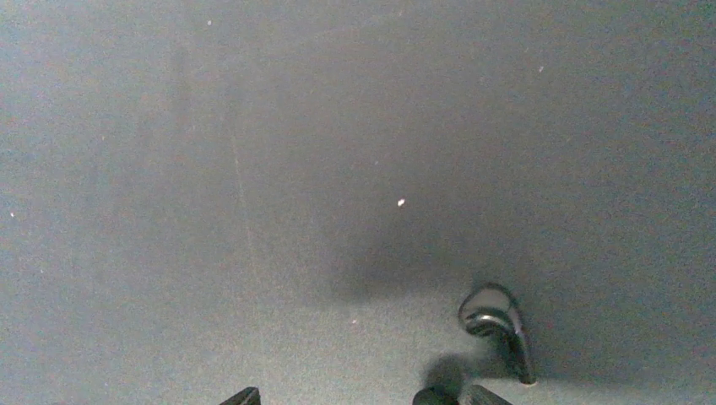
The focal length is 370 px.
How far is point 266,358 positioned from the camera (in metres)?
0.15

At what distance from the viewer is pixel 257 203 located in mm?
161

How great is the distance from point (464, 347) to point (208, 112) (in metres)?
0.15

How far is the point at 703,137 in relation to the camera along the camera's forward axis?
0.11 meters

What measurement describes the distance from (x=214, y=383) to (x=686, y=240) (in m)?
0.18

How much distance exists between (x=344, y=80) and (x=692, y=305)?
138 mm

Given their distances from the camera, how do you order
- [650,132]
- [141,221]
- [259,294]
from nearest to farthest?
[650,132]
[259,294]
[141,221]

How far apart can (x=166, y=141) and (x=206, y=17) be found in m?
0.07

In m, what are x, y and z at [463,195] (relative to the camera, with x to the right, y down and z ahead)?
(0.039, -0.003, 0.129)

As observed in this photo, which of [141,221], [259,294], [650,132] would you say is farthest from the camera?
[141,221]

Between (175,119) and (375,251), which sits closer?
(375,251)

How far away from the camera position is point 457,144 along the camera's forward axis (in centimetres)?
13.2

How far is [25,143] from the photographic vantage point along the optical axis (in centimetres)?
23.3

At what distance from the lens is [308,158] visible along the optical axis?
6.07 inches

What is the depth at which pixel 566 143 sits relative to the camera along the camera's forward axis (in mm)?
120

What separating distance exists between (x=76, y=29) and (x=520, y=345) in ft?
0.99

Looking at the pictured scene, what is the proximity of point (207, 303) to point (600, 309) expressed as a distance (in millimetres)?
150

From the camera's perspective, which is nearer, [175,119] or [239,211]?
[239,211]

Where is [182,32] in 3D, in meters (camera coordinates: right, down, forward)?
(-0.092, -0.092, 0.194)

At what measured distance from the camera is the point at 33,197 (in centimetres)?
22.2

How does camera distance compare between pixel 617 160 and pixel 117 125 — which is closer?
pixel 617 160

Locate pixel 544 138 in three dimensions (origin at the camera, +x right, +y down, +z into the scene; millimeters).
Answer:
(64, -22, 122)

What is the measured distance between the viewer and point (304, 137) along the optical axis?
0.513 ft
